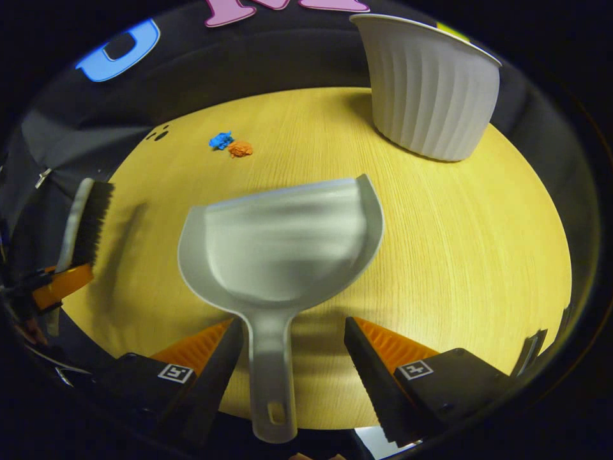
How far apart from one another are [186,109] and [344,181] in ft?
1.954

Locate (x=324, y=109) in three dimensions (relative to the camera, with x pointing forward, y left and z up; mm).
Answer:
(338, -41, 270)

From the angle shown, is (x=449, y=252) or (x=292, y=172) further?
(x=292, y=172)

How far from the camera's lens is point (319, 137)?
28.5 cm

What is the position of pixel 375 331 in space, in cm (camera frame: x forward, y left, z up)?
(11.4, -4.7, -7.6)

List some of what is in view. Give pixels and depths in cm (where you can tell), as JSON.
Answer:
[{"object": "dustpan", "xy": [281, 246], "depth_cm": 19.4}, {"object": "white bin", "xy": [430, 90]}]

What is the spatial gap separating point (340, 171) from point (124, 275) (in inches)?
13.46

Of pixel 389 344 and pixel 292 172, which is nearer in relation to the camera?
pixel 389 344

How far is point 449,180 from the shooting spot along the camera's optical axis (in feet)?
0.709

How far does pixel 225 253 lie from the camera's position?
0.197m

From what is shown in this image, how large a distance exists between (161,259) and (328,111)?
39.7cm

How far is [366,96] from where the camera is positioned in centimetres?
36.9

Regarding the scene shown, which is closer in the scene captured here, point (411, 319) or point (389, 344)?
point (389, 344)

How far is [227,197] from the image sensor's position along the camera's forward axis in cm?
24.2

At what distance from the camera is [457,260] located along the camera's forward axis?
0.164m

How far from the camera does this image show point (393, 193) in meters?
0.214

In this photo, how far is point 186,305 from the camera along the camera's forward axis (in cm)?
17.3

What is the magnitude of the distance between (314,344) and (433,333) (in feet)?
0.354
